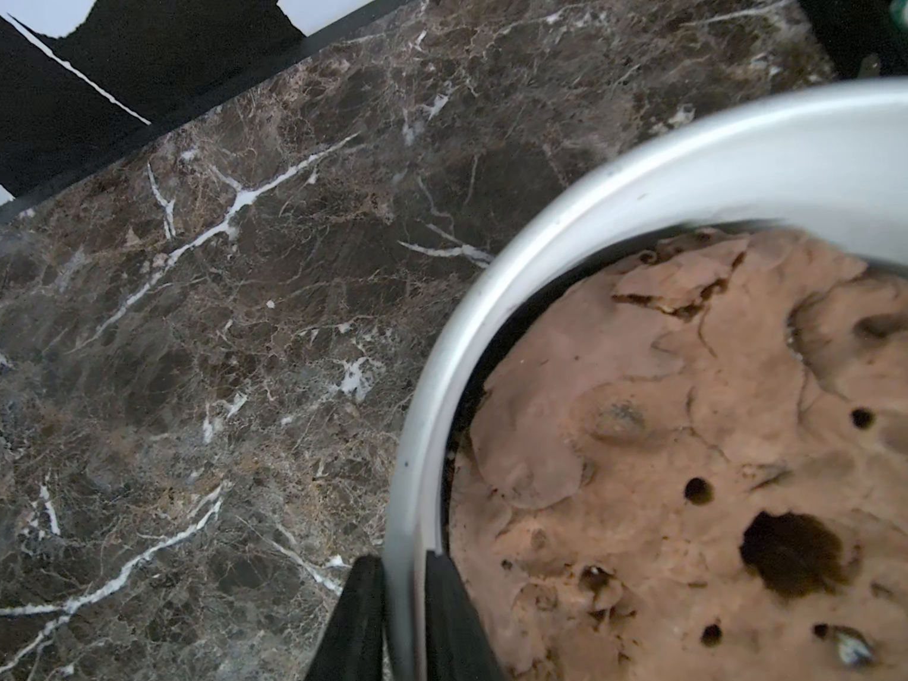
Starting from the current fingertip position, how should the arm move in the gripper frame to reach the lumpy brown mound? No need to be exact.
Right 3 in, up 1 in, forward 1 in.
